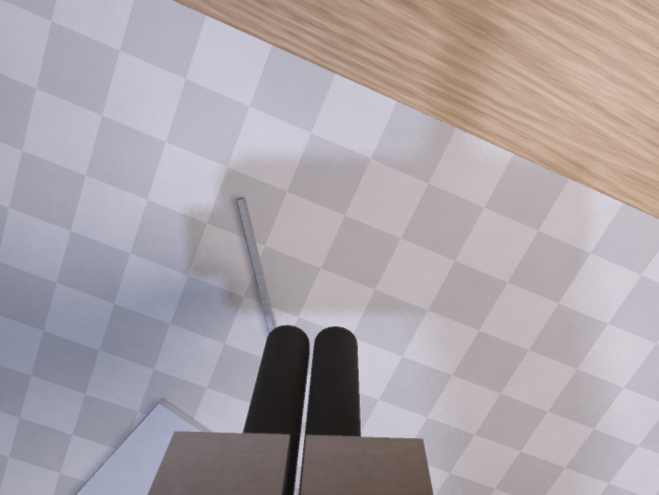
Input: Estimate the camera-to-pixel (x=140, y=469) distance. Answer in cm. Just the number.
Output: 21.8
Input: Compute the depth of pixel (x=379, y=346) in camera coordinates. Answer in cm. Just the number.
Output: 20.2
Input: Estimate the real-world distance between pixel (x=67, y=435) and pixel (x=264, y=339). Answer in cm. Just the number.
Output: 9.2
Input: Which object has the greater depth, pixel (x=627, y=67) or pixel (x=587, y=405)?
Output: pixel (x=587, y=405)
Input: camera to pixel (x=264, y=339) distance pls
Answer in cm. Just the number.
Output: 20.1
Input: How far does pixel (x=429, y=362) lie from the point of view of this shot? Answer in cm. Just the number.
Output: 20.4
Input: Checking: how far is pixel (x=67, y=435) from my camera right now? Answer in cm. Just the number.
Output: 21.6
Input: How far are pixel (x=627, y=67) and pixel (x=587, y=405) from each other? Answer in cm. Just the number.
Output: 12.5
